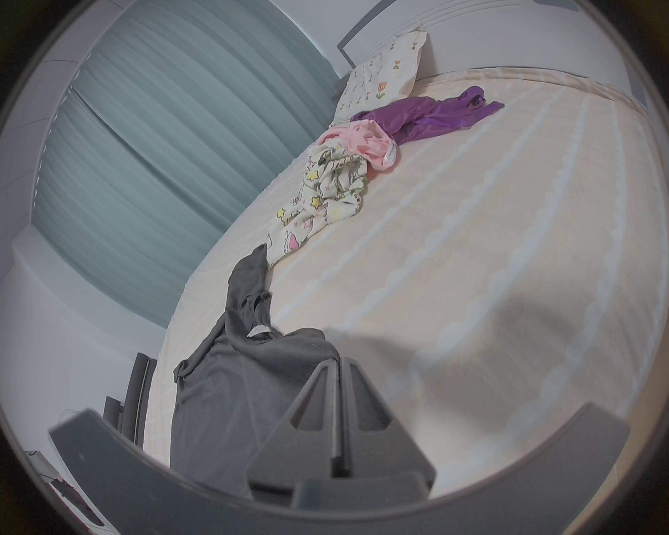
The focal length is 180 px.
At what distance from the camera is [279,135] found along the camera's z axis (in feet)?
3.955

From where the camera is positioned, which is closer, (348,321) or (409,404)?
(409,404)

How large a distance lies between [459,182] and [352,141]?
0.639 ft

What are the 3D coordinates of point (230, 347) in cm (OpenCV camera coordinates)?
(-19.2, 14.7, 28.8)

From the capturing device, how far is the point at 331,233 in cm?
28.8

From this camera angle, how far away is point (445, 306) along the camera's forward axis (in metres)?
0.131

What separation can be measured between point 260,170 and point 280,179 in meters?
0.616

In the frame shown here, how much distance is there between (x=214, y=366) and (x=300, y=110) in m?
1.684

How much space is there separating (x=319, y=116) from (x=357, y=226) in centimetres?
154.8

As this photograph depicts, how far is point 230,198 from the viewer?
1345 mm

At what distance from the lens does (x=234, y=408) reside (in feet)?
0.622

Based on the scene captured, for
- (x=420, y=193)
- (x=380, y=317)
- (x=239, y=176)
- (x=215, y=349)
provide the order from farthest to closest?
1. (x=239, y=176)
2. (x=215, y=349)
3. (x=420, y=193)
4. (x=380, y=317)

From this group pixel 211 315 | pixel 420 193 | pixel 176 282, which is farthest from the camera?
pixel 176 282

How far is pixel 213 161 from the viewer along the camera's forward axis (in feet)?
3.723

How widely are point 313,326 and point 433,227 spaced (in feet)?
0.571

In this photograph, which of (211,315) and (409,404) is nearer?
(409,404)

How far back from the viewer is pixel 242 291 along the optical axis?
31.7cm

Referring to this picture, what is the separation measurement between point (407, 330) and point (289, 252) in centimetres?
26.0

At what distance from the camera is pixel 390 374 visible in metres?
0.128

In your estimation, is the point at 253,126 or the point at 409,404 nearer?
the point at 409,404

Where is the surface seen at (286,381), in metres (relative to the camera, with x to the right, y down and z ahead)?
(-0.048, 0.115, 0.162)

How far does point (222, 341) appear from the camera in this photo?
315 mm

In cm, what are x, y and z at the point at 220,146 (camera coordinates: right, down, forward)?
(-87.9, -93.7, 109.2)
